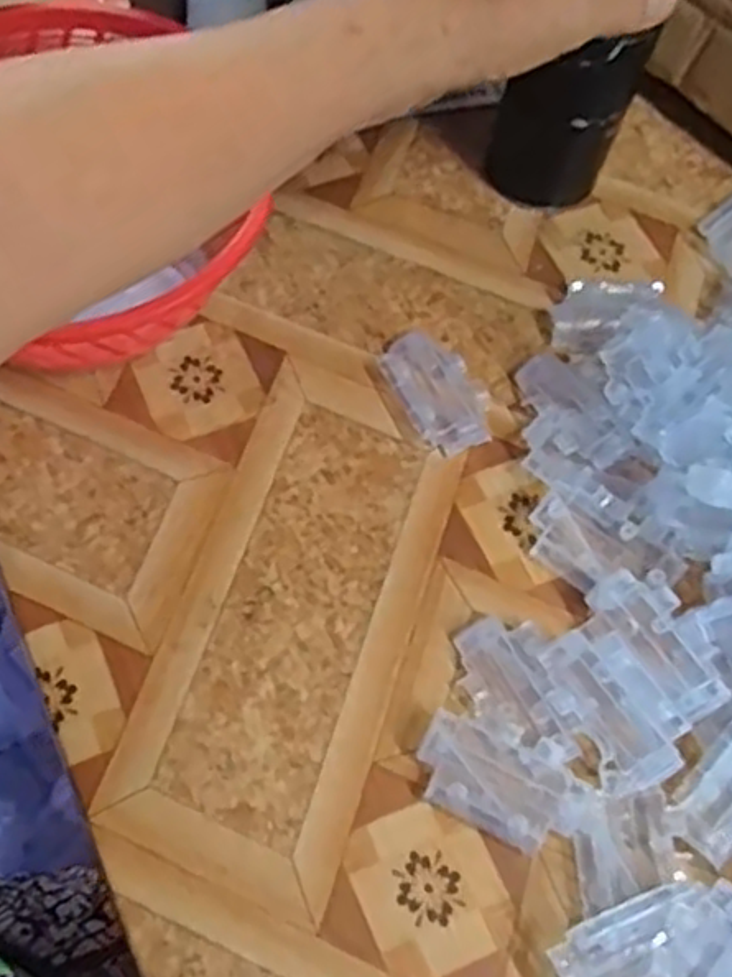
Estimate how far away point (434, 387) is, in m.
0.472
